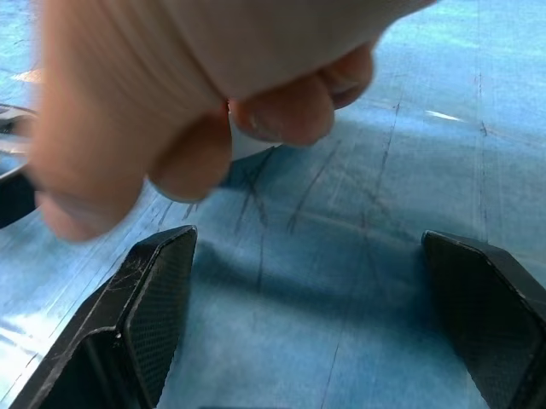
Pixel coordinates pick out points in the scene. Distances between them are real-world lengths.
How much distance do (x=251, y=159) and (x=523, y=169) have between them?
0.335 ft

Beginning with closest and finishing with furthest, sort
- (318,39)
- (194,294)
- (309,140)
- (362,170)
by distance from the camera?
(318,39)
(309,140)
(194,294)
(362,170)

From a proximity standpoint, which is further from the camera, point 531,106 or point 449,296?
point 531,106

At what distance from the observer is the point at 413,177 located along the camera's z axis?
0.125m

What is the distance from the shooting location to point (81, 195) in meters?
0.063

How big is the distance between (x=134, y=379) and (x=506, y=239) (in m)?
0.111

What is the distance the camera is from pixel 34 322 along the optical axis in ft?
0.313

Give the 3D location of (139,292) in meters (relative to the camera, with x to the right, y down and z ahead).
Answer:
(-0.025, 0.017, 0.065)

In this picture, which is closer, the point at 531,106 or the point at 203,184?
the point at 203,184

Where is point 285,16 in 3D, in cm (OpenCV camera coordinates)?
(0.2, -2.5, 4.4)

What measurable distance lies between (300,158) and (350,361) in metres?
0.077

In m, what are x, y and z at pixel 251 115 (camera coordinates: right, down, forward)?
(-0.004, -0.020, 0.074)

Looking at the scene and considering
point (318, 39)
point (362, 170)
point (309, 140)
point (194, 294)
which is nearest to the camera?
point (318, 39)

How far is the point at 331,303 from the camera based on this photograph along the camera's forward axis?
96 millimetres

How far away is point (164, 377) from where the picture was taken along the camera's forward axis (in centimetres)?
7.4

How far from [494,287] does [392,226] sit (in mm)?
44

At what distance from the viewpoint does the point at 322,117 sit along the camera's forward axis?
0.072 meters

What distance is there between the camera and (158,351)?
70 mm

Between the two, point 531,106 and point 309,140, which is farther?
point 531,106

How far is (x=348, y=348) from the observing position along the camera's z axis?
3.46 inches

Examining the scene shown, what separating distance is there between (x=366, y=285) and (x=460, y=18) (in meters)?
0.193

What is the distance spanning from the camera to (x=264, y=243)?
0.111 meters
